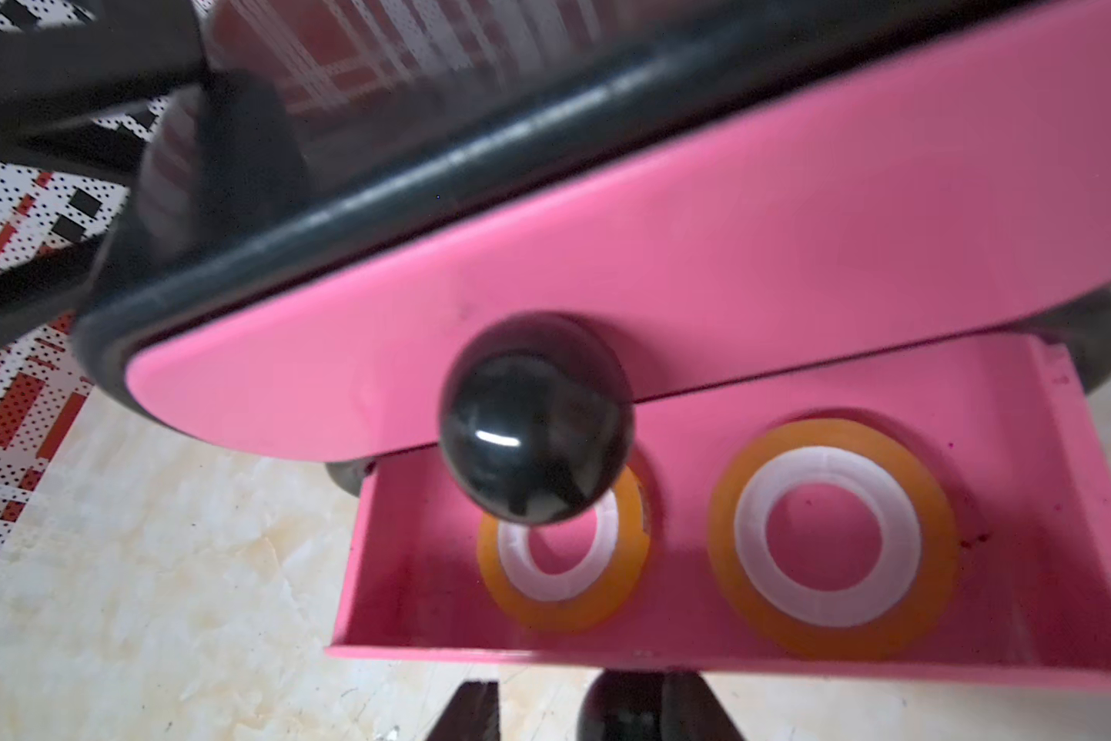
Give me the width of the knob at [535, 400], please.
Approx. 2.9 centimeters
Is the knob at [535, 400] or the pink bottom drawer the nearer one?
The knob
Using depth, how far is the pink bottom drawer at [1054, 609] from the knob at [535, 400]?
Approx. 11.1 centimeters
